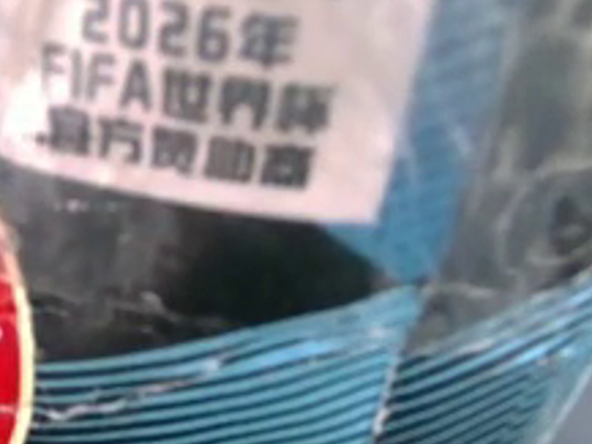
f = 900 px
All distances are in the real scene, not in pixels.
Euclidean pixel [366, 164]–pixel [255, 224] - 0.6cm.
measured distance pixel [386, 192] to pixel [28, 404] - 2.5cm.
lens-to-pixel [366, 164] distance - 4.6cm.
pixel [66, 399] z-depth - 5.2cm.
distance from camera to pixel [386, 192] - 4.7cm.
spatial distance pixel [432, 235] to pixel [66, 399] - 2.3cm.
